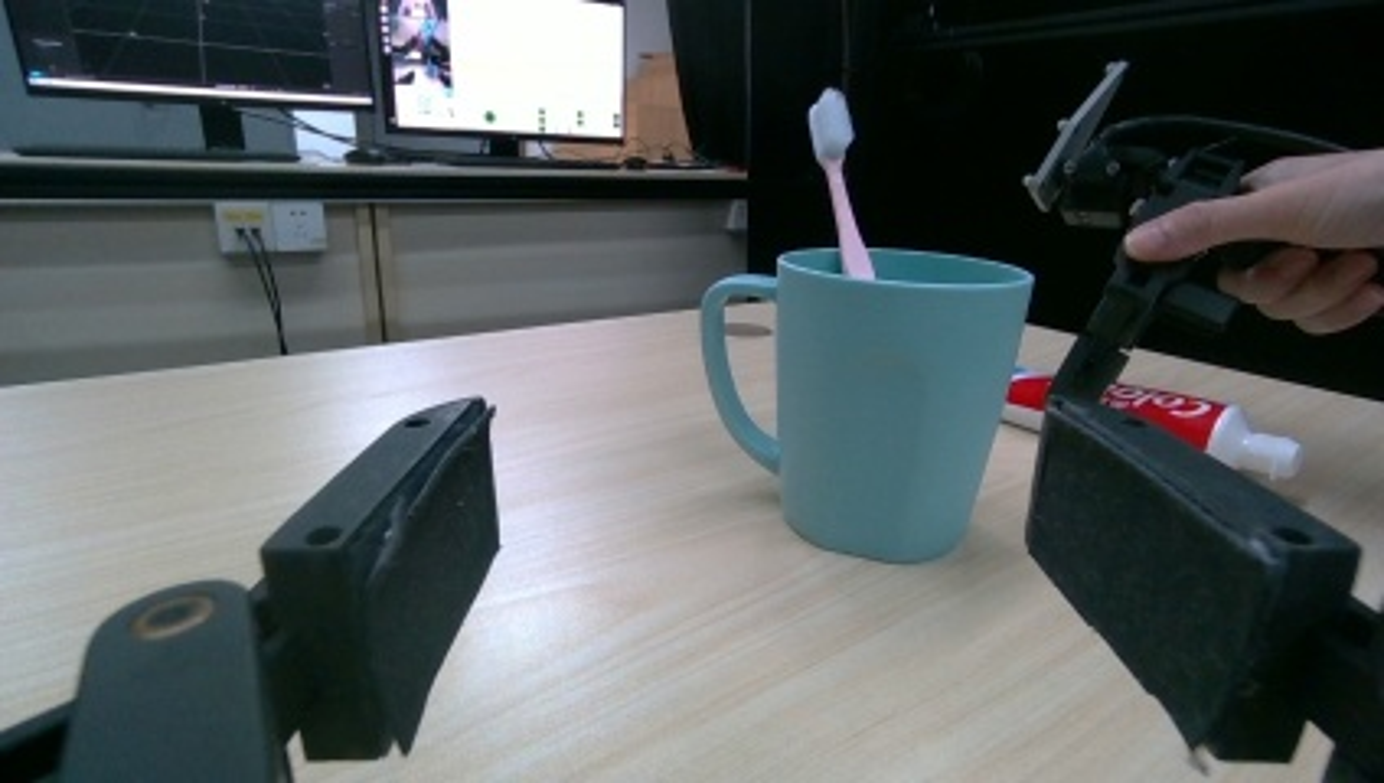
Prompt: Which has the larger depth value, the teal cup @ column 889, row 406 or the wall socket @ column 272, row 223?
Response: The farther one is the wall socket.

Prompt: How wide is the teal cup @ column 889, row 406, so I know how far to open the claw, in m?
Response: I'd say 0.112 m.

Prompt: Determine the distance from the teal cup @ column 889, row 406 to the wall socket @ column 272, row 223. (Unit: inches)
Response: Roughly 53.3 in in a straight line.

